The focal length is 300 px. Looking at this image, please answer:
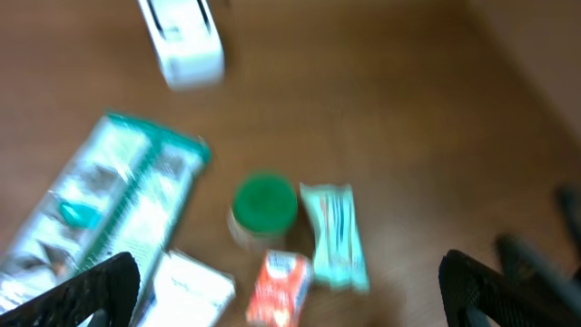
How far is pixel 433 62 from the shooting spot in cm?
62.7

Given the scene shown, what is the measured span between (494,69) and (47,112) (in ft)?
2.806

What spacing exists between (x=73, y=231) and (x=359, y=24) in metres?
0.611

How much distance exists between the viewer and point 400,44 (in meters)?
0.627

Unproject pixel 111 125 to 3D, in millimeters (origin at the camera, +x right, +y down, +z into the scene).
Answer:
(-227, -49, 369)

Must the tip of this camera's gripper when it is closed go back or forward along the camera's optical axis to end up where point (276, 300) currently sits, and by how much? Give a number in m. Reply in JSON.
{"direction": "forward", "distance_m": 0.204}

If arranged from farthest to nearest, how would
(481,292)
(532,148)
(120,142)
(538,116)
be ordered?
(538,116) > (532,148) > (120,142) > (481,292)

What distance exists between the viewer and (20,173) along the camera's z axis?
33.1cm

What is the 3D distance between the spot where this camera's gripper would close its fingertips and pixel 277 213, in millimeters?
205

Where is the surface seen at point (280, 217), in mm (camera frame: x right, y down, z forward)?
(-11, 54, 298)

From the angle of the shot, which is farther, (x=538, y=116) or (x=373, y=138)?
(x=538, y=116)

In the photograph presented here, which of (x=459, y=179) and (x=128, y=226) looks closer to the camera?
(x=128, y=226)

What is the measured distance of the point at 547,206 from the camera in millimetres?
524

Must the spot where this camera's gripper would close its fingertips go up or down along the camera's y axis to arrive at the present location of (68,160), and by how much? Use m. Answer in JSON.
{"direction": "up", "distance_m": 0.039}

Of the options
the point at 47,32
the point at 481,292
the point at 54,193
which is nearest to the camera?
the point at 481,292

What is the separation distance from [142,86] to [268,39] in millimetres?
231

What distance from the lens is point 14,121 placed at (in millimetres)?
355

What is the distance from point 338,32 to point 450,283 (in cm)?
58.7

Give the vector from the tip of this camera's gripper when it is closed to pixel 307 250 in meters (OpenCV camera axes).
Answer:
(0.022, 0.076, 0.280)

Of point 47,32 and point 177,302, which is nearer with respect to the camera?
point 177,302

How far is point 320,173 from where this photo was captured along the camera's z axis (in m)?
0.430

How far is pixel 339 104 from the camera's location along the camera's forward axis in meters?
0.502

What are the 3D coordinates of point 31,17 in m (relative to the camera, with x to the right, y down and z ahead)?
(-0.377, -0.213, 0.424)

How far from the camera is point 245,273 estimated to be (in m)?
0.344

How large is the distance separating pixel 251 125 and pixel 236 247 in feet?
0.584

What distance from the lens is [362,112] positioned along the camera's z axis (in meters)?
0.508

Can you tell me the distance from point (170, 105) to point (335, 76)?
285 millimetres
